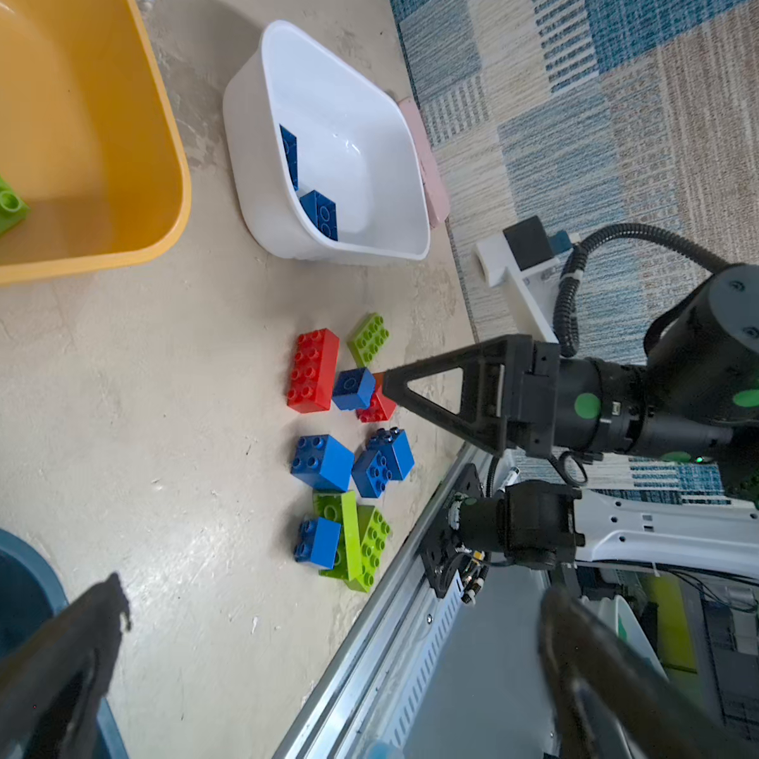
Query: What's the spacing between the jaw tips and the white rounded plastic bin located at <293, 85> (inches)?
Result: 15.5in
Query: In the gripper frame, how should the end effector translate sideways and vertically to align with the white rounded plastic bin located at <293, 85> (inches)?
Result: 1.5in left and 5.0in up
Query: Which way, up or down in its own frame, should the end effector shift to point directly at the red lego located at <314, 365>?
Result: Down
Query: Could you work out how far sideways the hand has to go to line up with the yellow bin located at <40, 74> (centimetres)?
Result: 16.2cm left
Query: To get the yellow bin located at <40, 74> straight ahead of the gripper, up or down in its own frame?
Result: Up
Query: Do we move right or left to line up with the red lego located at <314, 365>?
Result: Left
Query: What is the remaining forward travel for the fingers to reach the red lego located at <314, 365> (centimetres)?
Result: 25.3cm
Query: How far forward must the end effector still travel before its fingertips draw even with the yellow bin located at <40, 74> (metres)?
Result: 0.212m
